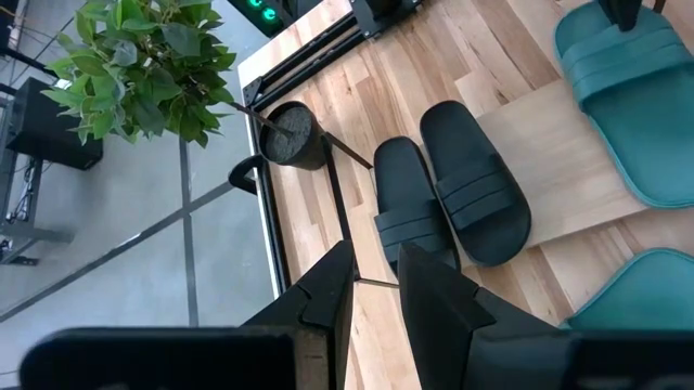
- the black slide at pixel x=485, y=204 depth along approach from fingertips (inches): 12.1
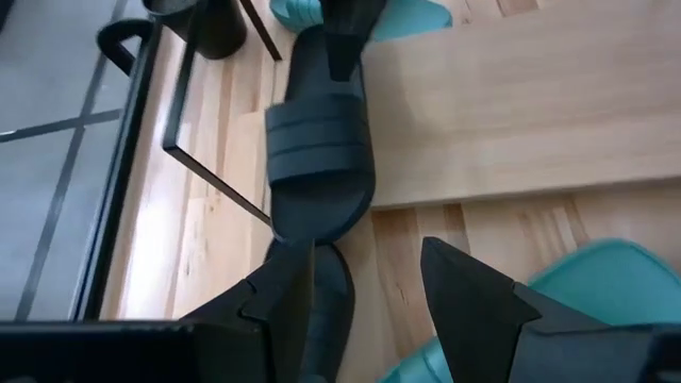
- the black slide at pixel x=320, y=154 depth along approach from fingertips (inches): 7.2
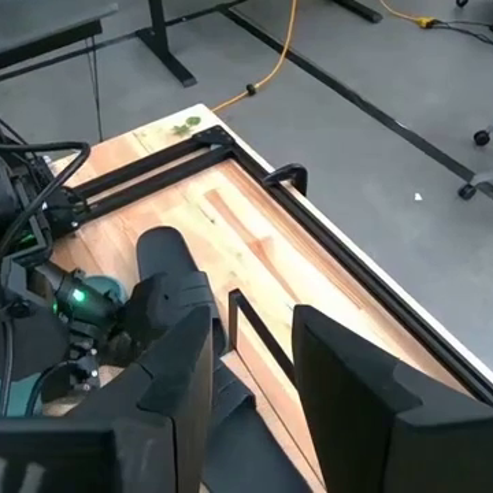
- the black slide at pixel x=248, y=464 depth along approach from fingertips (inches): 9.2
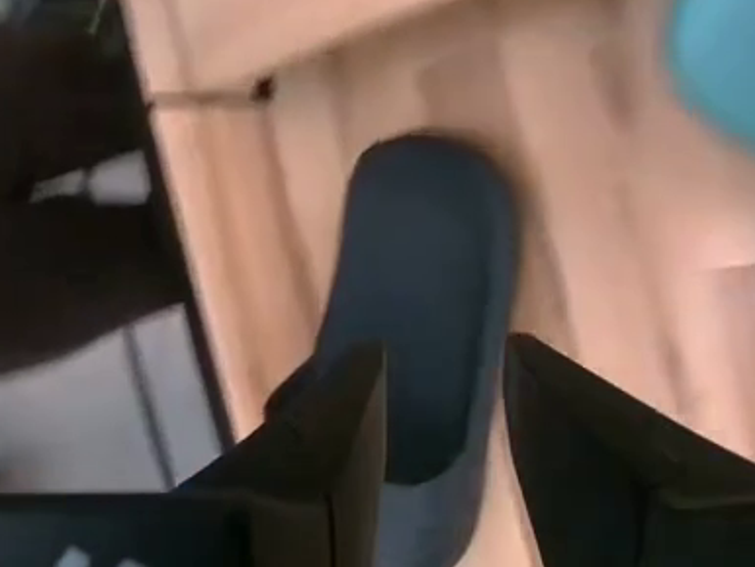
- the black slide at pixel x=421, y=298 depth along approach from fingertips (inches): 6.1
